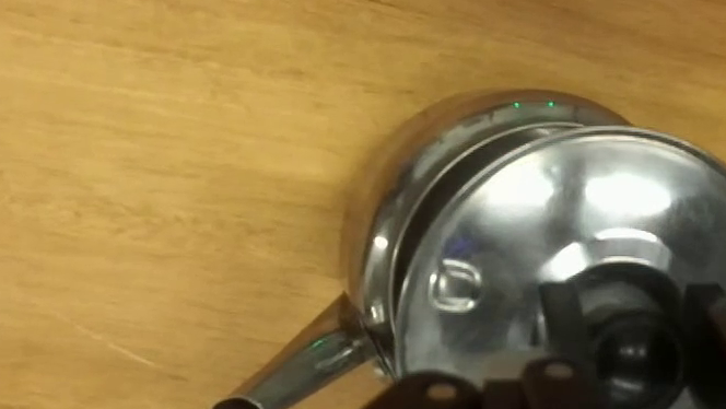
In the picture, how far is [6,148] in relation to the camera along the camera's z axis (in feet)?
0.921

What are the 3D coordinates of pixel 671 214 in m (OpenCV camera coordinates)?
(0.068, 0.002, 0.169)

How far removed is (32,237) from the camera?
0.937 feet

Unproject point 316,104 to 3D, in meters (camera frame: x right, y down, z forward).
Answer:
(-0.015, -0.035, 0.288)

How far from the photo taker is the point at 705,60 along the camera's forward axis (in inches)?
11.80

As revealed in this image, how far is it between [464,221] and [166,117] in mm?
145

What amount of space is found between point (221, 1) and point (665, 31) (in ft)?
0.528

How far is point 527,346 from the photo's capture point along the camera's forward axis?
172 mm

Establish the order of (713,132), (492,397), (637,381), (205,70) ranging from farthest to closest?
(713,132) > (205,70) > (637,381) > (492,397)

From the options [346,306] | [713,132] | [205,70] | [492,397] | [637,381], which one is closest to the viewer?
[492,397]

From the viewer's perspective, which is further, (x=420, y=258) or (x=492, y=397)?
(x=420, y=258)

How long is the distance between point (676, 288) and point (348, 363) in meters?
0.113

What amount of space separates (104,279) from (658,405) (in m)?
0.198

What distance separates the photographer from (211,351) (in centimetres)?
29.7

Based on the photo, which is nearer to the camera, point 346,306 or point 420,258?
point 420,258

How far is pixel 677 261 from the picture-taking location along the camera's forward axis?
6.63 inches

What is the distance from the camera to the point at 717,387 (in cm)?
14.2

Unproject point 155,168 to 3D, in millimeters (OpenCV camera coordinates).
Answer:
(-68, -11, 286)

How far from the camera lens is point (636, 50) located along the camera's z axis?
0.972 ft

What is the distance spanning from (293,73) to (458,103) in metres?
0.062

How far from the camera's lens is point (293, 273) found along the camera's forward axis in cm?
29.6

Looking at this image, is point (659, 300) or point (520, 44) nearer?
point (659, 300)
